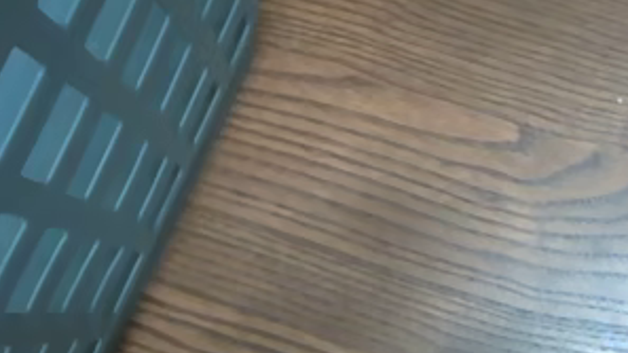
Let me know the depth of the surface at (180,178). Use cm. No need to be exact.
29 centimetres, roughly.
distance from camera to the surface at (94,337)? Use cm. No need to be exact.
That's 27 centimetres.
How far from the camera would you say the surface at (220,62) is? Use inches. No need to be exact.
Estimated at 11 inches.
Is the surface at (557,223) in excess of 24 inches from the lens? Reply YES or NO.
NO.
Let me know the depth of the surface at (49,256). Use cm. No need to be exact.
I'd estimate 22 centimetres.
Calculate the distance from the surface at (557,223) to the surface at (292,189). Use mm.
Close to 123 millimetres.
